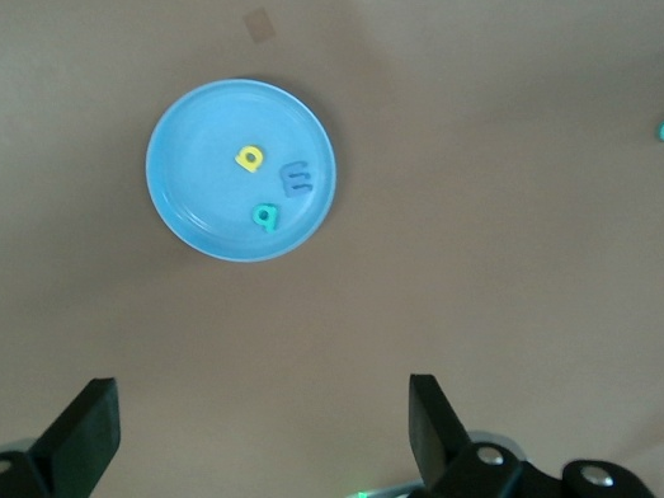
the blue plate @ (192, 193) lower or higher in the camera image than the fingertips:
higher
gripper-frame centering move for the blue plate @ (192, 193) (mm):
left: 105, up: 35
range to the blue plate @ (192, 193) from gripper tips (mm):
395
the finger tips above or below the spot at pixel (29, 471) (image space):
above
